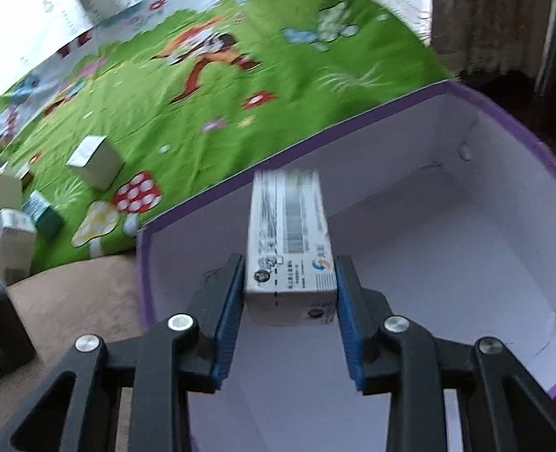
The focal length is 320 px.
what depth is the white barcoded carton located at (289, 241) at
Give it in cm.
12.1 centimetres
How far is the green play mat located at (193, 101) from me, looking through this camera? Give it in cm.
33.5 centimetres
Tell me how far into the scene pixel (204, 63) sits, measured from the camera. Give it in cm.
38.2 centimetres
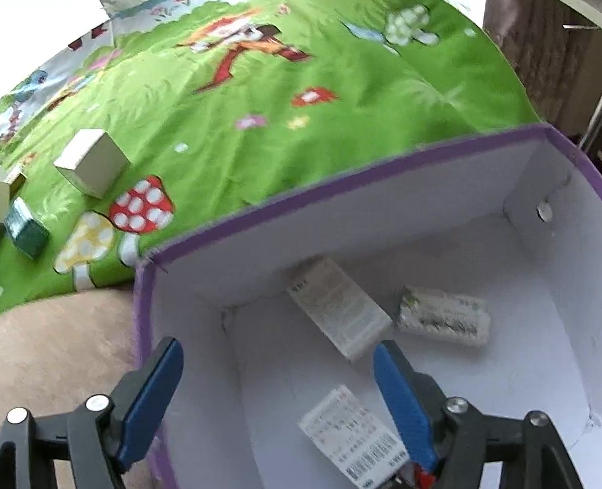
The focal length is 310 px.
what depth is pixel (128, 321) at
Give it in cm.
15.7 centimetres
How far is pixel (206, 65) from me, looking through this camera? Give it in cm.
28.1 centimetres
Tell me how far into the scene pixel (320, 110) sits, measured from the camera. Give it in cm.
20.5 centimetres
